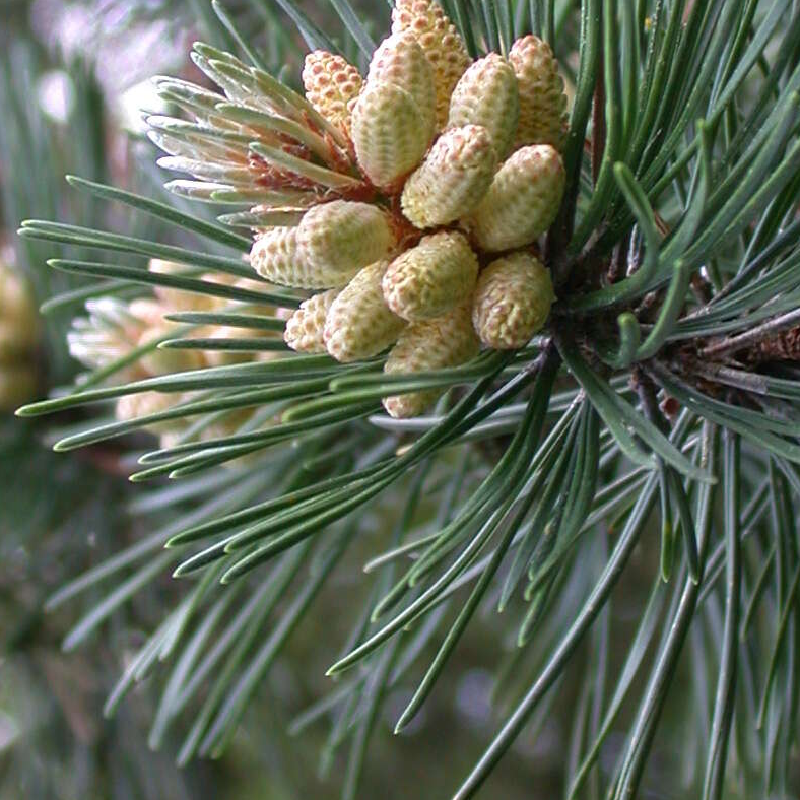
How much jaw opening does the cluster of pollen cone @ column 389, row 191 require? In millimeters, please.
31 millimeters.
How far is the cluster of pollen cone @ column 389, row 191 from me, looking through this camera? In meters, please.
0.194 meters.
